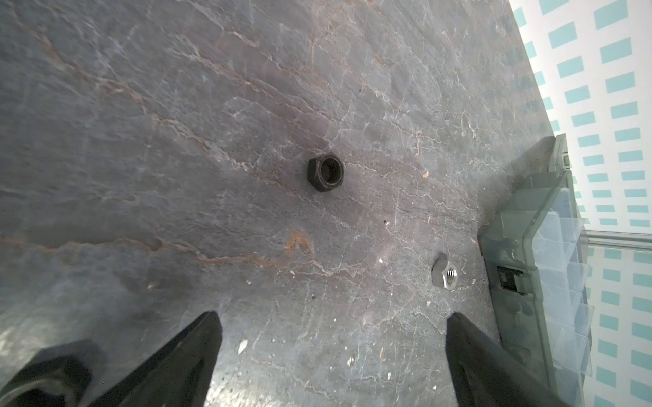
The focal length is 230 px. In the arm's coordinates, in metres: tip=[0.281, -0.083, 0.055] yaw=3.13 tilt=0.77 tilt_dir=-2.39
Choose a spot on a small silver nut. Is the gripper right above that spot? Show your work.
Small silver nut: pixel (445, 270)
Spot straight below the gripper: (281, 292)
Offset right in the picture ≈ 0.153 m
Offset up in the picture ≈ -0.009 m, after correcting for the viewing angle (in raw pixels, the point is above the landing spot)
Picture right, in the arm's axes = (cos(yaw), sin(yaw)) = (cos(3.13), sin(3.13)) = (-1.000, 0.012)
Picture up, in the arm's axes = (-sin(yaw), cos(yaw)) = (-0.012, -1.000)
Move = offset right × picture right + offset up × picture up = 0.153 × (-1.000, 0.012) + (-0.009) × (-0.012, -1.000) = (-0.153, 0.011) m
Target = tip + move = (0.281, -0.083) + (-0.153, 0.011) = (0.128, -0.072) m
Length of the move = √((-0.153)² + 0.011²) = 0.153 m
Lined up (within 0.02 m)? 0.153 ≥ 0.02, so no
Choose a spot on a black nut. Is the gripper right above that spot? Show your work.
Black nut: pixel (324, 166)
Spot straight below the gripper: (281, 292)
Offset right in the picture ≈ 0.025 m
Offset up in the picture ≈ 0.070 m
Picture right, in the arm's axes = (cos(yaw), sin(yaw)) = (cos(3.13), sin(3.13)) = (-1.000, 0.012)
Picture up, in the arm's axes = (-sin(yaw), cos(yaw)) = (-0.012, -1.000)
Move = offset right × picture right + offset up × picture up = 0.025 × (-1.000, 0.012) + 0.070 × (-0.012, -1.000) = (-0.026, -0.070) m
Target = tip + move = (0.281, -0.083) + (-0.026, -0.070) = (0.255, -0.153) m
Length of the move = √((-0.026)² + (-0.070)²) = 0.075 m
Lined up (within 0.02 m)? 0.075 ≥ 0.02, so no
